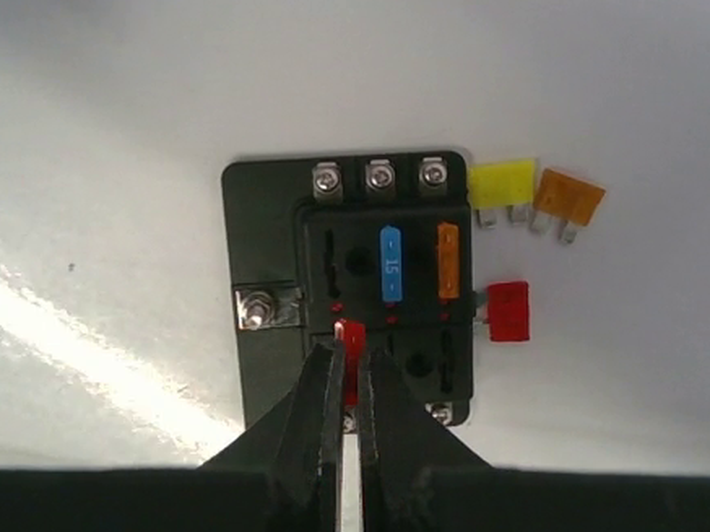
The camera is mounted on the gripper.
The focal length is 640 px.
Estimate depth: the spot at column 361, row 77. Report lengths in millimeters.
I'd estimate 181 millimeters.

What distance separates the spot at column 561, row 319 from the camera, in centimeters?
20 centimeters.

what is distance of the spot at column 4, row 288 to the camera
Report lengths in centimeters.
19 centimeters.

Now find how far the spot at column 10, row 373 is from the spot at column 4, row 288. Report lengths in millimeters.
About 27 millimeters apart.

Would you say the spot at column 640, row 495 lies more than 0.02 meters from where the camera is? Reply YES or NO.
YES

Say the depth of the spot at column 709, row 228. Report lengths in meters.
Depth: 0.19 meters.

